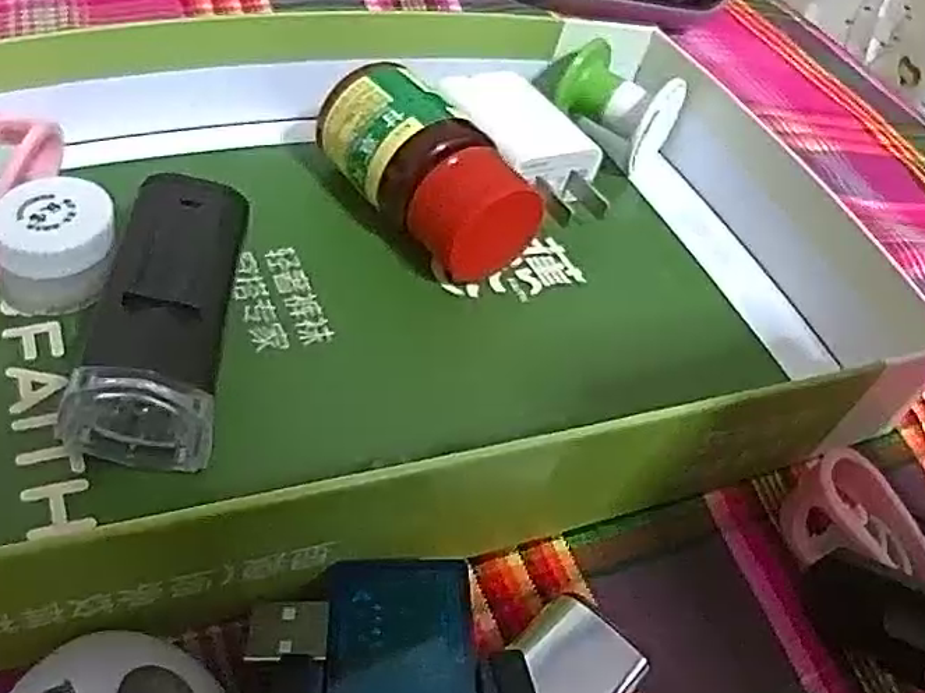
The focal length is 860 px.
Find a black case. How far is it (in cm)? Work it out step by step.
Pixel: (165, 320)
Endpoints: (93, 311), (224, 331)
Size in the image = sqrt((224 - 93)**2 + (331 - 311)**2) = 133 px
Actual size ~ 2.4 cm
Depth = focal length * actual size / size in the image = 860 * 2.4 / 133 = 15.5 cm
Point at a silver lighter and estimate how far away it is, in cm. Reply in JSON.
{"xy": [583, 675], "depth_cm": 13.6}
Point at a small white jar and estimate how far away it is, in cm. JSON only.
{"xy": [53, 236], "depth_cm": 15.9}
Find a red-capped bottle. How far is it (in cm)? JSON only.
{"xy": [416, 166], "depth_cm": 18.3}
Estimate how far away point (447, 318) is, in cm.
19.1
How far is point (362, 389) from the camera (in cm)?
17.3
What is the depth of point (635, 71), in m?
0.256
